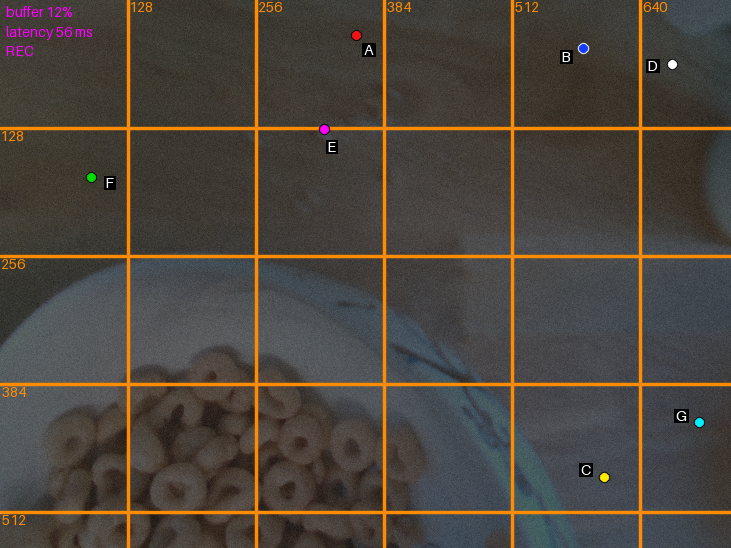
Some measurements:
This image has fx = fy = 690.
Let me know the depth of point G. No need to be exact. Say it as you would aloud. Fifteen inches.
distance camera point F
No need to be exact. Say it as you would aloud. Ten inches.
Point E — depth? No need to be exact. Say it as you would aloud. Twelve inches.
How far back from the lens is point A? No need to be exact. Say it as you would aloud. Twelve inches.
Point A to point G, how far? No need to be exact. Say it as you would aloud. Eleven inches.
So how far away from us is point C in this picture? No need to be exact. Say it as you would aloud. Fourteen inches.
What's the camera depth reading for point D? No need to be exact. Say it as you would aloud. Sixteen inches.
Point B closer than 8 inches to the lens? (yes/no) No.
